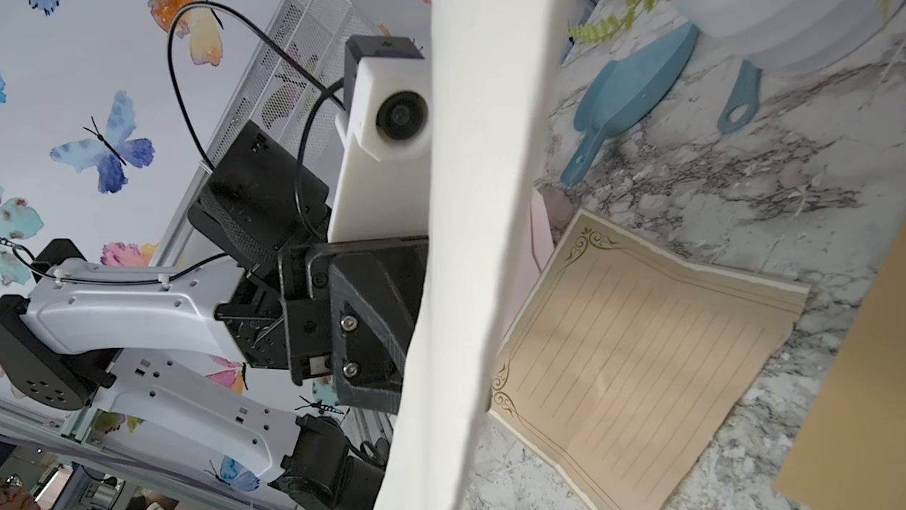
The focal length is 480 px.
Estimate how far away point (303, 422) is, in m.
0.526
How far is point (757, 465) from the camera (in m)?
0.267
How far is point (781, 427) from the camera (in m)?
0.266
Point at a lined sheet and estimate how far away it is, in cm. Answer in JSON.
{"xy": [643, 337], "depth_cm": 37.8}
